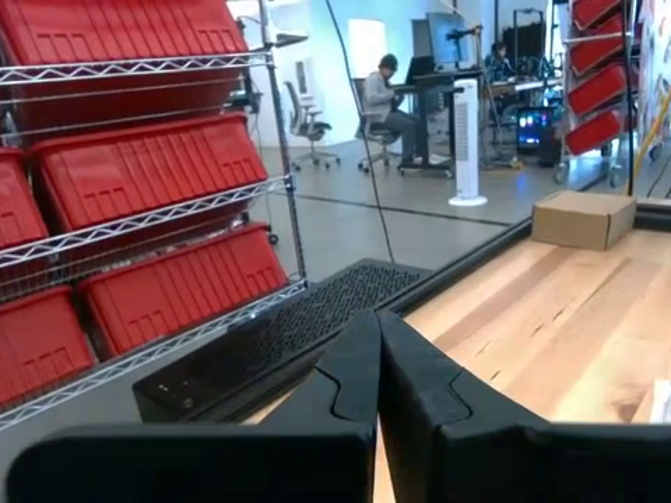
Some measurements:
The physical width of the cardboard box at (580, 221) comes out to one hundred thirty-four millimetres.
